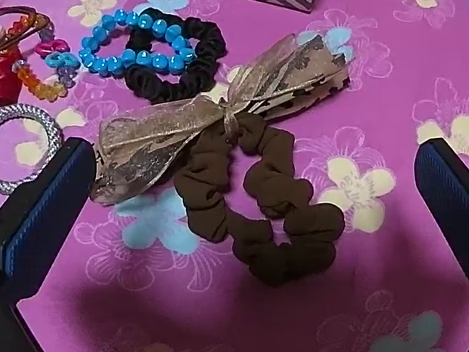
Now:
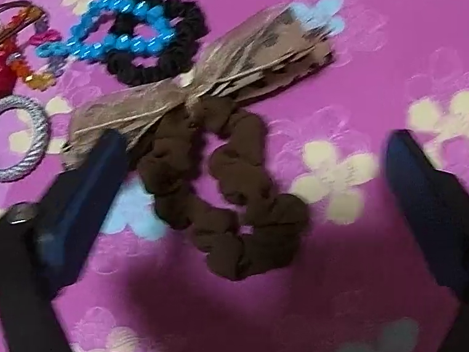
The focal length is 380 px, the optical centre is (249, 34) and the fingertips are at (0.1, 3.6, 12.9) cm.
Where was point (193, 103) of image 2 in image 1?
[230, 120]
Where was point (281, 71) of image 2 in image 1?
[308, 93]
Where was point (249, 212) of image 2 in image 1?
[290, 222]
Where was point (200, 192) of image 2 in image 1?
[232, 205]
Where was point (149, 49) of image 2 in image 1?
[170, 66]
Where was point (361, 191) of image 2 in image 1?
[381, 202]
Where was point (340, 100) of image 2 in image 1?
[356, 120]
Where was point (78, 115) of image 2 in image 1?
[102, 128]
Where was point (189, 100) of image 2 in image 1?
[227, 116]
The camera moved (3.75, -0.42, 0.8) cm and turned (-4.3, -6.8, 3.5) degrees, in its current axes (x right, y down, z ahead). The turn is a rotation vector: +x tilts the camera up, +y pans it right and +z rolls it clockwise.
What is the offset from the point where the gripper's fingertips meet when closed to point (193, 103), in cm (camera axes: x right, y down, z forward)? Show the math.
In image 1: (230, 120)
Lens distortion: small
With the camera's turn undone = (230, 120) rotated by (4.3, 6.8, -3.5) degrees = (279, 90)
Disparity in x = 279 − 193 = 86 px
Pixels from centre = 279 − 249 = 30 px
Depth = (focal length × move right − pixels from centre × move ahead) / disparity = (380 × 3.75 − 30 × 0.8) / 86 = (1425 − 24) / 86 = 1401 / 86 = 16.3 cm
Right of the camera = (x − centre x) × depth / focal length = (193 − 249) × 16.3 / 380 = -2.4 cm
Down from the camera = (y − centre y) × depth / focal length = (103 − 34) × 16.3 / 380 = 3.0 cm
From the fingertips = (right, down, depth) − fingertips = (-2.4, 3.0, 16.3) − (0.1, 3.6, 12.9) = (-2.5, -0.6, 3.4) cm
Would the fingertips close on that exact spot? no
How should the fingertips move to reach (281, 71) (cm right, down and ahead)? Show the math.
In image 1: (308, 93)
Lens distortion: small
With the camera's turn undone = (308, 93) rotated by (4.3, 6.8, -3.5) degrees = (357, 60)
Disparity in x = 357 − 281 = 76 px
Pixels from centre = 357 − 249 = 108 px
Depth = (focal length × move right − pixels from centre × move ahead) / disparity = (380 × 3.75 − 108 × 0.8) / 76 = (1425 − 86.4) / 76 = 1338.6 / 76 = 17.6 cm
Right of the camera = (x − centre x) × depth / focal length = (281 − 249) × 17.6 / 380 = 1.5 cm
Down from the camera = (y − centre y) × depth / focal length = (71 − 34) × 17.6 / 380 = 1.7 cm
From the fingertips = (right, down, depth) − fingertips = (1.5, 1.7, 17.6) − (0.1, 3.6, 12.9) = (1.4, -1.9, 4.7) cm
Would the fingertips close on that exact spot? no
